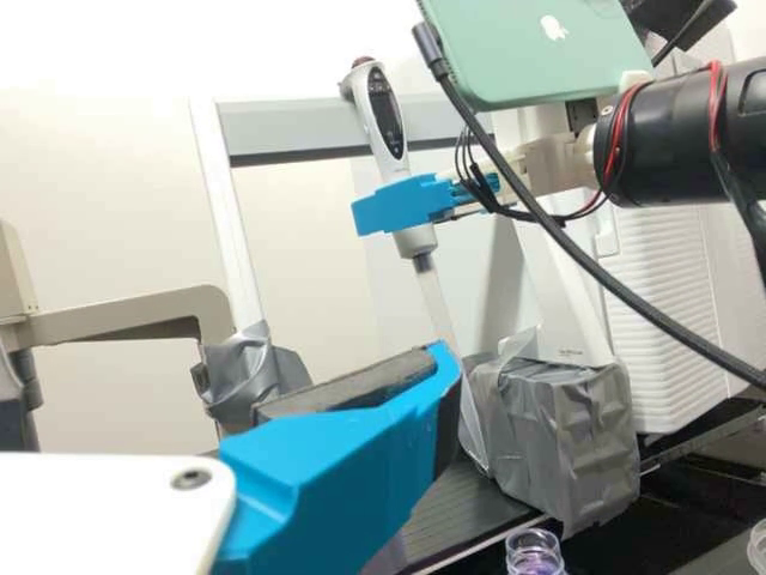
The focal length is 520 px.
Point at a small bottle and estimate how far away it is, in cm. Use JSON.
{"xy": [533, 551], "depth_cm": 35.2}
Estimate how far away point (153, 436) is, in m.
0.653
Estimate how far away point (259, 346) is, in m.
0.359
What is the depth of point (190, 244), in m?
0.667
